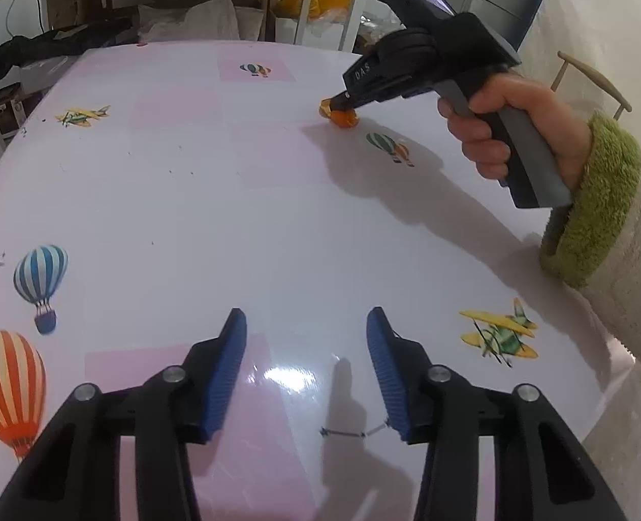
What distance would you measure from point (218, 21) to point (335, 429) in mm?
1314

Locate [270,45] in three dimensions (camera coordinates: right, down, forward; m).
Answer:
(-0.080, -0.352, 0.420)

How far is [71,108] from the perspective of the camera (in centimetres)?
23.3

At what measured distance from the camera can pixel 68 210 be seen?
0.160 meters

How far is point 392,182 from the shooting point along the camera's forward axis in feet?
0.795

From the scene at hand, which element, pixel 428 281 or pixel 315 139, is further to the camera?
pixel 315 139

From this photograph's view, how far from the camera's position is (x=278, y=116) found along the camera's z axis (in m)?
0.273

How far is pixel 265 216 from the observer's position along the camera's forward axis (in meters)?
0.193

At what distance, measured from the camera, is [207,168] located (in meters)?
0.210

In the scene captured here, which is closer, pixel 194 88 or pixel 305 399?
pixel 305 399

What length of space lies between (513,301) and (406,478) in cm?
14.3

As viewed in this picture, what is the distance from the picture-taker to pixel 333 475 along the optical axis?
11.2 cm

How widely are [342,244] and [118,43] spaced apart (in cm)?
100.3

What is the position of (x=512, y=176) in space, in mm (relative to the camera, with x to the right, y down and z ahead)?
(129, -53, 174)

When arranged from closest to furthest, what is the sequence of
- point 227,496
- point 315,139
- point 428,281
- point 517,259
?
point 227,496, point 428,281, point 517,259, point 315,139

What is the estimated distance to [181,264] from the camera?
160mm

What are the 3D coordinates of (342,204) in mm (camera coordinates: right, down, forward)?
(15, -39, 214)

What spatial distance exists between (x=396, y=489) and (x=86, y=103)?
427 mm

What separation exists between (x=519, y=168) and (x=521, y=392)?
0.157m

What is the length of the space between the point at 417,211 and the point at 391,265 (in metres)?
0.061

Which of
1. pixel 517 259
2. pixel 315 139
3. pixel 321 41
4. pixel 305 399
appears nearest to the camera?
pixel 305 399

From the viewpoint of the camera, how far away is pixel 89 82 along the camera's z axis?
27.6cm

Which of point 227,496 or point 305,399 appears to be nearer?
point 227,496
